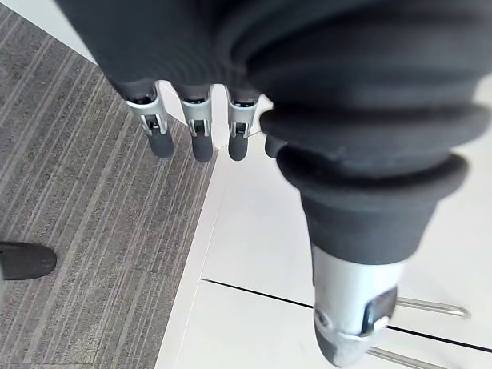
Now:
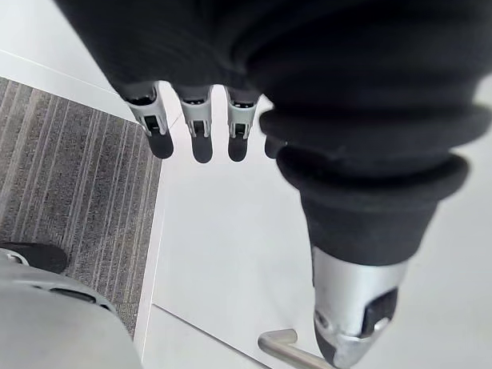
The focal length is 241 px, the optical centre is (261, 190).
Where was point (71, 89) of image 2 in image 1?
[165, 100]
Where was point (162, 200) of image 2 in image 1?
[210, 199]
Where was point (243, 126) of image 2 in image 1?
on the gripper
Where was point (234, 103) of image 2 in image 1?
on the gripper
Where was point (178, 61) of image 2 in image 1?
on the gripper
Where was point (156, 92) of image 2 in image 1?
on the gripper
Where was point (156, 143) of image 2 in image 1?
on the gripper
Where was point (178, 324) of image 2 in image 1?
[231, 294]
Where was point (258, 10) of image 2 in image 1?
on the gripper
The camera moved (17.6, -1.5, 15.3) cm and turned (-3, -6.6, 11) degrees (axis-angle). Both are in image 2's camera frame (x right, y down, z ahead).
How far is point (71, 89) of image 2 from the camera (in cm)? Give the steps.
In image 1: (165, 100)
Lens distortion: small
Without the rotation = (165, 100) rotated by (3, 6.6, -11) degrees = (178, 107)
Shift in x = 178 - 71 = 107 px
Pixels from centre = 178 - 261 = -83 px
Depth = (focal length × move right - pixels from centre × move ahead) / shift = (241 × 17.6 - (-83) × 15.3) / 107 = (4241.6 - (-1269.9)) / 107 = 5511.5 / 107 = 51.5 cm
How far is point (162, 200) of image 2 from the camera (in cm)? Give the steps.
In image 1: (210, 199)
Lens distortion: small
Without the rotation = (210, 199) rotated by (3, 6.6, -11) degrees = (240, 193)
Shift in x = 240 - 162 = 78 px
Pixels from centre = 240 - 261 = -21 px
Depth = (focal length × move right - pixels from centre × move ahead) / shift = (241 × 17.6 - (-21) × 15.3) / 78 = (4241.6 - (-321.3)) / 78 = 4562.9 / 78 = 58.5 cm
